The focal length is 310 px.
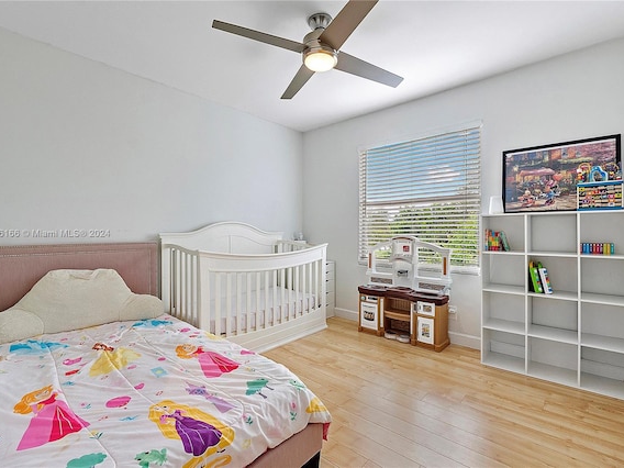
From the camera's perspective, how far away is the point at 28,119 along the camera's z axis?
89.3 inches

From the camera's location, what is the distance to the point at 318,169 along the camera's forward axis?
420cm

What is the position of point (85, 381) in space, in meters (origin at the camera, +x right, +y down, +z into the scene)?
(-0.99, 0.64, 1.39)

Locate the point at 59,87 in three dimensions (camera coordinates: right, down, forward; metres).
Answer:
(-1.89, -1.10, 2.39)

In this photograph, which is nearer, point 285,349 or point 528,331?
point 528,331

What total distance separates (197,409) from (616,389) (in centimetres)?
269

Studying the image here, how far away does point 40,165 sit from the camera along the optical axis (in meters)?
2.31

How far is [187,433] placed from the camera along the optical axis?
1.01 metres

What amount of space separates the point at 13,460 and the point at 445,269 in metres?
2.93

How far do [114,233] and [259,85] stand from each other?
184 cm

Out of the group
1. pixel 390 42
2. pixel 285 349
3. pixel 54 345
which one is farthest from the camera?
pixel 285 349

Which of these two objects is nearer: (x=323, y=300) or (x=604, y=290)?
(x=604, y=290)

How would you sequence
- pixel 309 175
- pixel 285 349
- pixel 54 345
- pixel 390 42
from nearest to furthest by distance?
pixel 54 345 < pixel 390 42 < pixel 285 349 < pixel 309 175

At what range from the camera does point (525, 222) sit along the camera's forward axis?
235 centimetres

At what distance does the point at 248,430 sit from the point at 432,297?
2182 millimetres

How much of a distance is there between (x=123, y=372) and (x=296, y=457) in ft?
2.84

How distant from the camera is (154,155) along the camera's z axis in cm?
290

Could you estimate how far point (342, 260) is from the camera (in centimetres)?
393

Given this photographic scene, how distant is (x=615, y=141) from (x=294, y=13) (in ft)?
7.87

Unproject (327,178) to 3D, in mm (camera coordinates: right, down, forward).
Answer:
(213, -730, 4089)

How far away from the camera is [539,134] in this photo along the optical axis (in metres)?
2.51

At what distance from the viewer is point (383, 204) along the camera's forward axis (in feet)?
11.7

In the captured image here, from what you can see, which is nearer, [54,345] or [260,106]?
[54,345]
